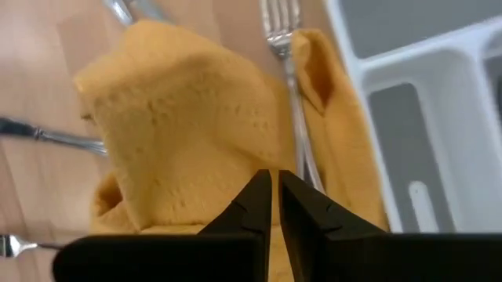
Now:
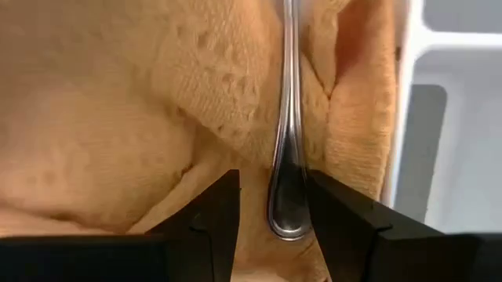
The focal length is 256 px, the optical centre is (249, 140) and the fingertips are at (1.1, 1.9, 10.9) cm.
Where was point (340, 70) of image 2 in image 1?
[326, 96]
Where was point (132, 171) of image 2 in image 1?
[222, 192]
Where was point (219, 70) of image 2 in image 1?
[250, 122]
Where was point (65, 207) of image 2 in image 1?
[193, 218]
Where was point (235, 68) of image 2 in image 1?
[259, 118]
